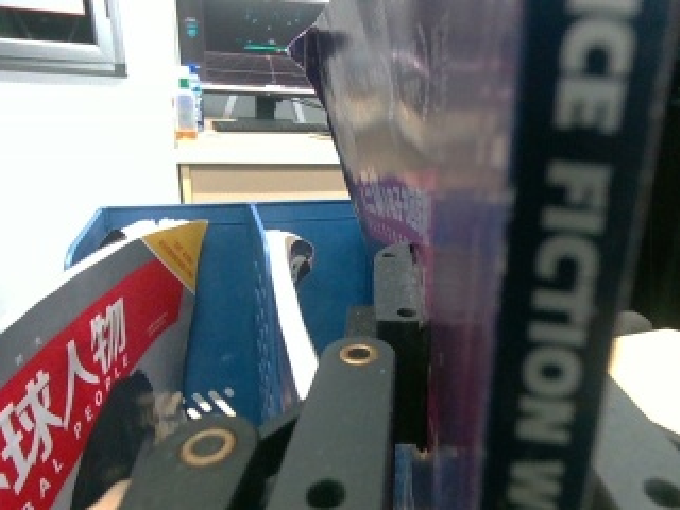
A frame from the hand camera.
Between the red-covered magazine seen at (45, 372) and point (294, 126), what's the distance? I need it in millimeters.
1675 millimeters.
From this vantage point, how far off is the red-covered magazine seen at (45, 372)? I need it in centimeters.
16.4 centimeters.
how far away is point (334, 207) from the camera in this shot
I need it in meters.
0.309 meters.
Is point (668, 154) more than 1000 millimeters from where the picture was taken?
Yes.
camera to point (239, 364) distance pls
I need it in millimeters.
329 millimeters.
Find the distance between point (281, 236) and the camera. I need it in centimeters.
28.3 centimeters.
